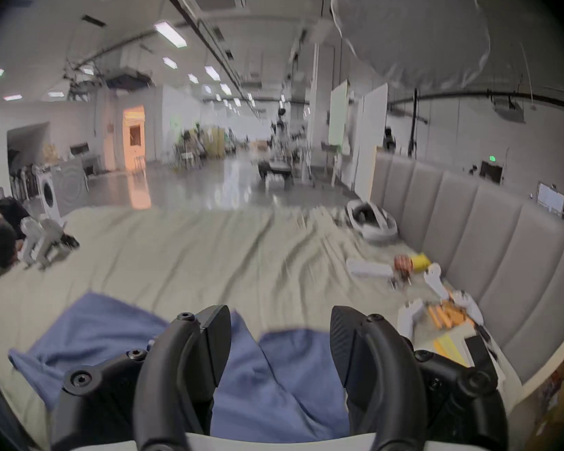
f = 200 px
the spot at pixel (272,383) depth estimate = 26 cm.
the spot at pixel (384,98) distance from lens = 199 cm.
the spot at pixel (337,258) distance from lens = 62 cm.
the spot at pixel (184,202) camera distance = 274 cm.
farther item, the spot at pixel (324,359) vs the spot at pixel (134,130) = The spot at pixel (134,130).
